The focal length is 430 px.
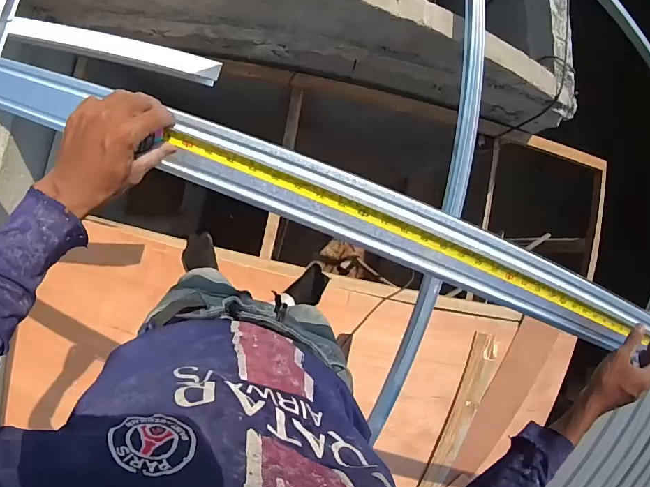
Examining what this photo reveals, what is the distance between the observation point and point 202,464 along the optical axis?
0.654 feet

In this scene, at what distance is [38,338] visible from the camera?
135.0 centimetres

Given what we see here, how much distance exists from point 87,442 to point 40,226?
0.22 m

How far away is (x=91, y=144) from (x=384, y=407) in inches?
34.22

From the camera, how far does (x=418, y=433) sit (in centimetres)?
149.6

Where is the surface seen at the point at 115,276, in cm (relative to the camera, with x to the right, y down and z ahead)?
(-72.5, 12.8, 137.3)

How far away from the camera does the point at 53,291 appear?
1337 mm

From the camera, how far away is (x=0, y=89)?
1.540 feet

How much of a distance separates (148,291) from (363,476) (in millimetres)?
1260

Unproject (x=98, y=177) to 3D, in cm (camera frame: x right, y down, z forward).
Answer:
(-20.3, -5.9, 34.6)

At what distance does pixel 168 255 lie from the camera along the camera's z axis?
141.9 centimetres

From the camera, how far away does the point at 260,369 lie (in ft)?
1.31

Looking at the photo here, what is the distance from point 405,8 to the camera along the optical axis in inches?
35.73

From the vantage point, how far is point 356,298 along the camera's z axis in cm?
146.4

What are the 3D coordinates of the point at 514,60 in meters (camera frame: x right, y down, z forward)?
(0.577, -0.467, 1.052)
